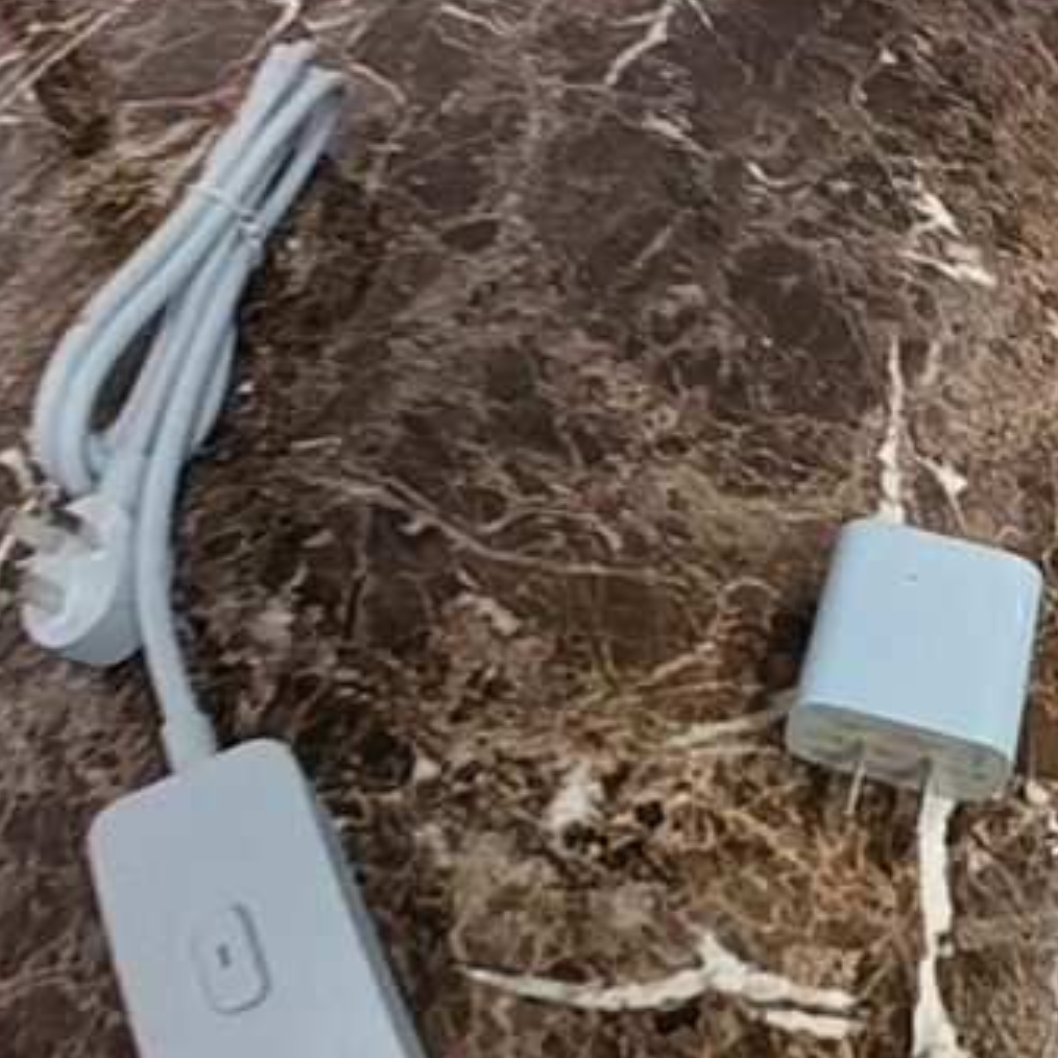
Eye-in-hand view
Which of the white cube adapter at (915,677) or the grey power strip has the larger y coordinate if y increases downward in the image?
the grey power strip

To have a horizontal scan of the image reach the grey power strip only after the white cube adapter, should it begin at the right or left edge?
right

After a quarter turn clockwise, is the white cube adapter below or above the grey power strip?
below

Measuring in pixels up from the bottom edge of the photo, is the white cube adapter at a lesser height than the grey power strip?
no

